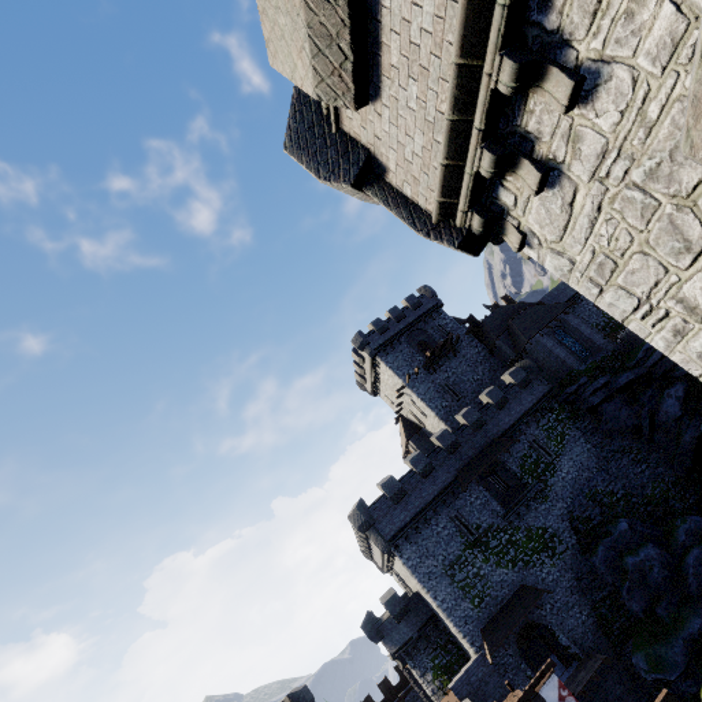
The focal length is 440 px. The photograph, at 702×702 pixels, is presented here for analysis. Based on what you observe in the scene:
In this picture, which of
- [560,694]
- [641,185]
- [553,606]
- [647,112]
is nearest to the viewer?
[647,112]

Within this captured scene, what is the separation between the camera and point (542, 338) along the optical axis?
132 feet

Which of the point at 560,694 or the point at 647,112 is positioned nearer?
the point at 647,112

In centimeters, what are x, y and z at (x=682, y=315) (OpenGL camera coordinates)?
(368, 39, -455)

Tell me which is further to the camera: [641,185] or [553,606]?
[553,606]

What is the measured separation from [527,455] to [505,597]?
35.7 feet

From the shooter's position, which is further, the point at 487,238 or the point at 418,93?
the point at 487,238

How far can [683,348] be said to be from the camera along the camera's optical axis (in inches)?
187

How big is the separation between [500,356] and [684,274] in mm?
43722

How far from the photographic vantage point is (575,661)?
28015 millimetres

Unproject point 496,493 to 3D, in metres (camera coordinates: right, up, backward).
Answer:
(11.79, -11.45, -33.97)

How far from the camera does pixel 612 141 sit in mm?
4178

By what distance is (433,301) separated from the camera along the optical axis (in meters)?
50.0

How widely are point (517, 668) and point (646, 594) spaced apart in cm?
970

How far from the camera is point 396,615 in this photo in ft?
109

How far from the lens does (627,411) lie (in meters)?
34.7

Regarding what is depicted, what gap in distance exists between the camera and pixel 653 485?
105 ft

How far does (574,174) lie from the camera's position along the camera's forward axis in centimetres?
471

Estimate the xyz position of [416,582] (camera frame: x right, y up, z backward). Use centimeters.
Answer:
(495, -1692, -3125)

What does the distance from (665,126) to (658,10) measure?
878 mm

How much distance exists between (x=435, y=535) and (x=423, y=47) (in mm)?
32978

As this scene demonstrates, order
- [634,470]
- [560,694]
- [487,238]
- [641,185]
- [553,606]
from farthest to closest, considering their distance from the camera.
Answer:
[634,470] > [553,606] > [560,694] > [487,238] > [641,185]

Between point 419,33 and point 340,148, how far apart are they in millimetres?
2571
